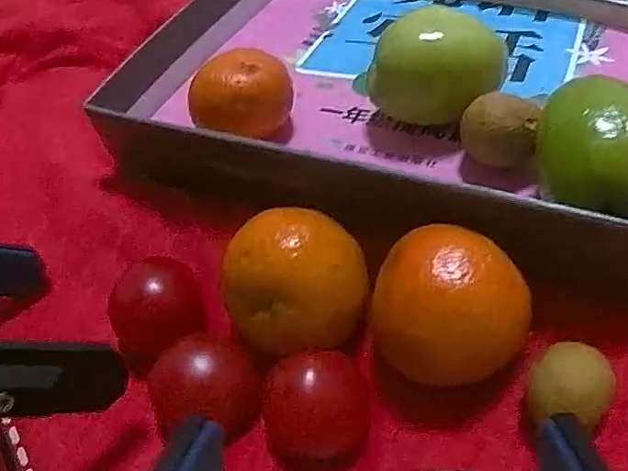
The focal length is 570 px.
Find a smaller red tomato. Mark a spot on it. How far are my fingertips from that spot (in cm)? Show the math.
Where the fingertips would meet: pixel (388, 430), depth ≈ 12.9 cm
Smaller red tomato: pixel (315, 397), depth ≈ 13.9 cm
Forward = object depth - fingertip depth = 13.9 - 12.9 = 1.0 cm
Right of the fingertips ≈ -1.8 cm
Down from the fingertips ≈ -0.6 cm
Distance = sqrt(forward^2 + right^2 + down^2) = sqrt(1.0^2 + (-1.8)^2 + (-0.6)^2) = 2.1 cm
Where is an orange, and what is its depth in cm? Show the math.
Location: (453, 306)
Opposite edges: (375, 283), (527, 334)
Apparent size = sqrt((527 - 375)^2 + (334 - 283)^2) = 160 px
True size ≈ 4.0 cm
Depth = focal length * true size / apparent size = 570 * 4.0 / 160 = 14.2 cm
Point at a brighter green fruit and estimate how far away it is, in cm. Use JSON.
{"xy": [437, 57], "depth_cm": 17.3}
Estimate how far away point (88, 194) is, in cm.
20.5
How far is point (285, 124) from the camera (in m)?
0.210
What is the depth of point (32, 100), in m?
0.262
